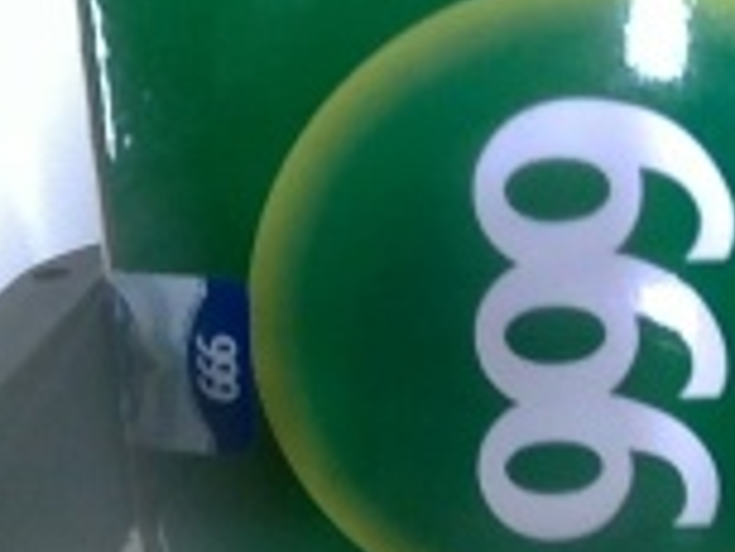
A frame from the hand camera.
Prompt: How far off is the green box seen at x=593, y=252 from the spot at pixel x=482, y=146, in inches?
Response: In the real scene, the spot at pixel x=482, y=146 and the green box seen at x=593, y=252 are separated by 0.5 inches, point to point.

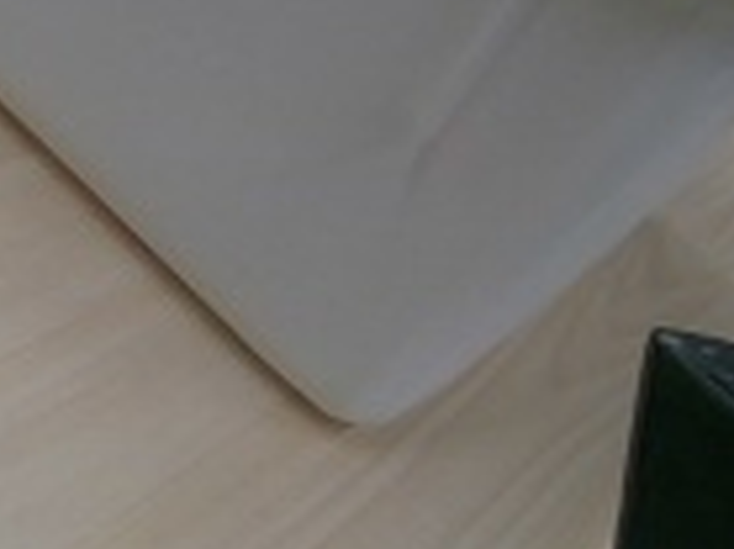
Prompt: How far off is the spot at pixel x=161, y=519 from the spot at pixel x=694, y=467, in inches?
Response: In the real scene, the spot at pixel x=694, y=467 and the spot at pixel x=161, y=519 are separated by 6.2 inches, point to point.

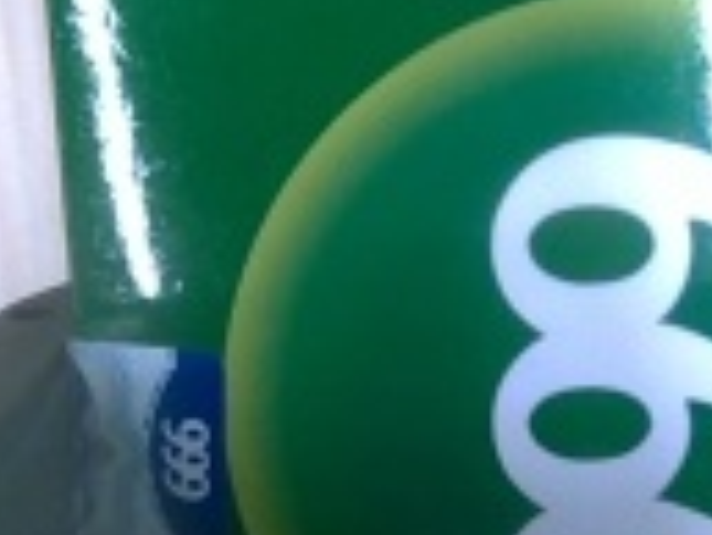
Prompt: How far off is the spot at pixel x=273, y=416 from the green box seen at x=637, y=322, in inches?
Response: In the real scene, the green box seen at x=637, y=322 and the spot at pixel x=273, y=416 are separated by 1.0 inches, point to point.

